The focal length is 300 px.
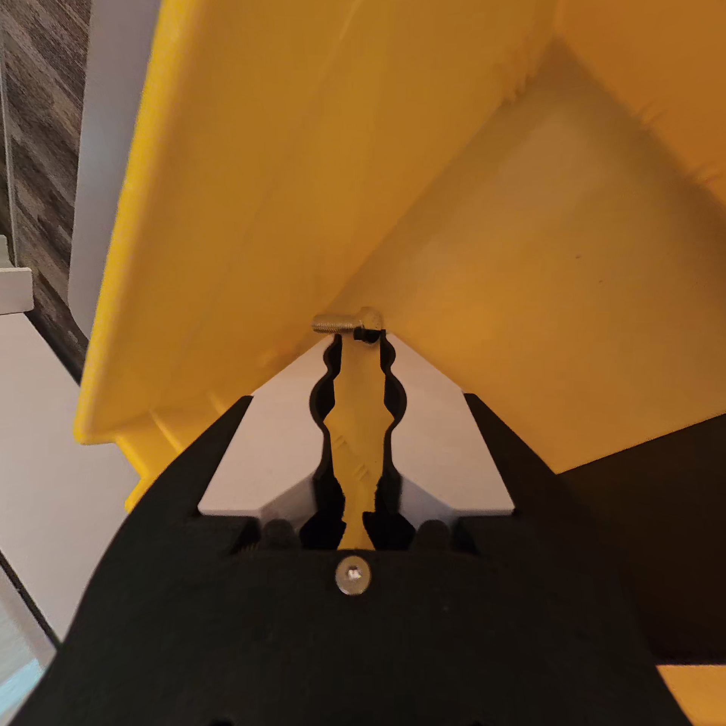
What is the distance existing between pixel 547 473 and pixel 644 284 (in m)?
0.083

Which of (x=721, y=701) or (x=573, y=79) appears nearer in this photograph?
(x=573, y=79)

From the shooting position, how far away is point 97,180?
233 millimetres

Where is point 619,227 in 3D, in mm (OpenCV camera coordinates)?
(88, -46, 104)

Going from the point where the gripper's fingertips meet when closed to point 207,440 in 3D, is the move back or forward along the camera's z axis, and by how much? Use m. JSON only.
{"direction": "back", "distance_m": 0.073}

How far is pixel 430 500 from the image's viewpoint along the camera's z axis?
2.58 inches

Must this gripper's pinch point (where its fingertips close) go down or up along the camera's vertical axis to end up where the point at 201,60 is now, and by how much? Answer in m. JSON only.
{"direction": "up", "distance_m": 0.034}

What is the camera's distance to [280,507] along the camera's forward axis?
66 millimetres

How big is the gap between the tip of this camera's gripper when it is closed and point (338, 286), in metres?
0.027

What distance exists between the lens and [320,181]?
8.7 cm

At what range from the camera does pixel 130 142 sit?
204mm

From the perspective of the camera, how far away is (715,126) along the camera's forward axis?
3.46 inches

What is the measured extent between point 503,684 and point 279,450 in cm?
5.8

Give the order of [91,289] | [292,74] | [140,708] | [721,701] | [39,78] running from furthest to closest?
[39,78]
[91,289]
[721,701]
[292,74]
[140,708]

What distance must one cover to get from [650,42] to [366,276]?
0.115m

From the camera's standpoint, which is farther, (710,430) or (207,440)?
(710,430)

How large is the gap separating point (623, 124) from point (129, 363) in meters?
0.177

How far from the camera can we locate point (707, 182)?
92 millimetres

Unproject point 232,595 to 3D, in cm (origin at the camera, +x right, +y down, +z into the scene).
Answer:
(-2.1, 3.7, 4.8)

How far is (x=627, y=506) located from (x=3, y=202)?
11.089ft

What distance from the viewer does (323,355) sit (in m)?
0.114

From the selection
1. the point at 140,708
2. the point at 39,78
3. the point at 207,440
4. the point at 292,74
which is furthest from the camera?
the point at 39,78

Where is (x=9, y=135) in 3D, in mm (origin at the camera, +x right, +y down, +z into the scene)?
(-2013, -1294, 1733)

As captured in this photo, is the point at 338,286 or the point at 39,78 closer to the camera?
the point at 338,286

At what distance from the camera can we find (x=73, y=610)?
1601 millimetres

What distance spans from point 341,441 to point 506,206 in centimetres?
14.9

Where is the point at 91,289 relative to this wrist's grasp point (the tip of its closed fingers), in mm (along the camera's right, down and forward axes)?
(-256, -56, 135)
